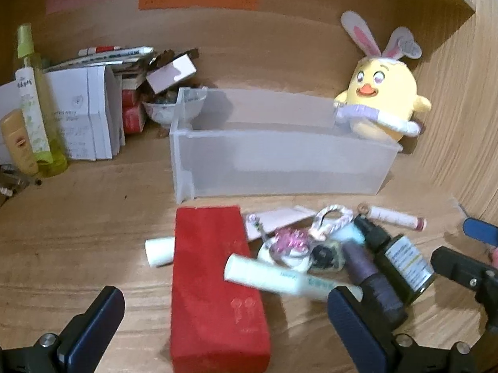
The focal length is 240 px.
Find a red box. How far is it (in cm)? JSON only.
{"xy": [220, 334], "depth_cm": 12.4}
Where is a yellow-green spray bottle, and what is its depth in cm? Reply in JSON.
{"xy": [47, 147], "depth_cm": 25.1}
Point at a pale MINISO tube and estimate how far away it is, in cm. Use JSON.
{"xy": [244, 271], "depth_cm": 14.0}
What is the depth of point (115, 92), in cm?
27.6
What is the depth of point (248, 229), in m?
0.194
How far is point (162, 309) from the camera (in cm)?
16.1
